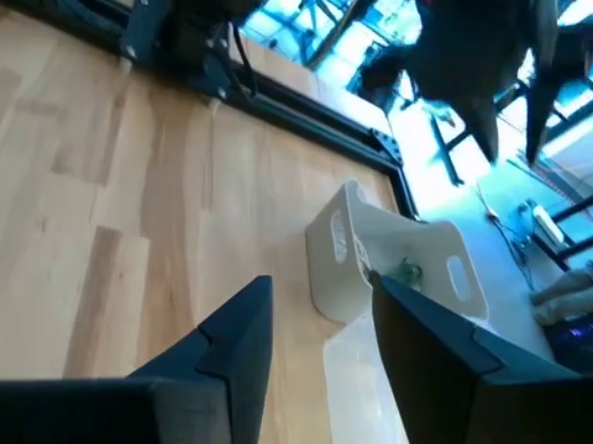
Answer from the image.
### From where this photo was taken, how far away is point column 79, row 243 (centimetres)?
30.5 centimetres

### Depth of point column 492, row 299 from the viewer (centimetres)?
238.1 centimetres

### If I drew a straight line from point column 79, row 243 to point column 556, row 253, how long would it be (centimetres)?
345.5 centimetres

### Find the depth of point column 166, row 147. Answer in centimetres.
40.8 centimetres

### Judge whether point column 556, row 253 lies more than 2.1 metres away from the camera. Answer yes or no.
Yes

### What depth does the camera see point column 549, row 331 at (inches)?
98.2 inches

